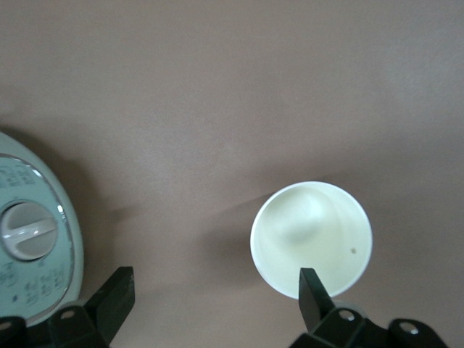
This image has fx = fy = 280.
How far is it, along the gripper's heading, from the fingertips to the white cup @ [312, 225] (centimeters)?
About 9.2 cm.
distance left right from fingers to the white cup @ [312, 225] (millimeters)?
My estimate is 81 mm right.
